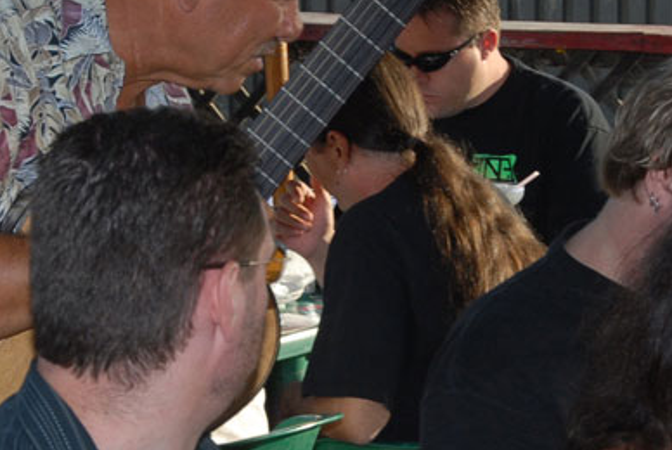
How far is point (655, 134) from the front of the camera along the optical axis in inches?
108

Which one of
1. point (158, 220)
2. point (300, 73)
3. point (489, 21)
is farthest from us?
point (489, 21)

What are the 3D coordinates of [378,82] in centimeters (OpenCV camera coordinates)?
(9, -30, 417)

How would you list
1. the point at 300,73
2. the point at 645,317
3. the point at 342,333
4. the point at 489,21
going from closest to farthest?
the point at 645,317, the point at 300,73, the point at 342,333, the point at 489,21

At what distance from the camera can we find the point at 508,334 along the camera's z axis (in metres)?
2.60

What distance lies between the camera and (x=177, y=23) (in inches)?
108

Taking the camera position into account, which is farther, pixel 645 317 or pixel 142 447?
pixel 645 317

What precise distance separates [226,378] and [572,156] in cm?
330

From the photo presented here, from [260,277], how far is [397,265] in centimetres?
206

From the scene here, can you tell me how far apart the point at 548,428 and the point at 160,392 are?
951 mm

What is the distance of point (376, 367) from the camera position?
12.4 feet

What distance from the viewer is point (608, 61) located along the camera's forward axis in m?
6.69

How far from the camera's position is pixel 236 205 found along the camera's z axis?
171 cm

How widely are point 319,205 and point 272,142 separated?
1.74 meters

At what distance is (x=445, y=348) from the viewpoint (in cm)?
267

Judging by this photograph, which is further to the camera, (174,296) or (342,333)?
(342,333)

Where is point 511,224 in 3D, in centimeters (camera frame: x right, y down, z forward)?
(36, 0, 403)

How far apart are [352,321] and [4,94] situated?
131cm

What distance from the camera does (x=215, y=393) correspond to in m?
1.73

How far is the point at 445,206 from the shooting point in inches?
152

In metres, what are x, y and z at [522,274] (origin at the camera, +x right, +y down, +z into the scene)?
(0.26, 0.07, 2.73)

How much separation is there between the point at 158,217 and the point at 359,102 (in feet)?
8.06

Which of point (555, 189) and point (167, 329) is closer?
point (167, 329)
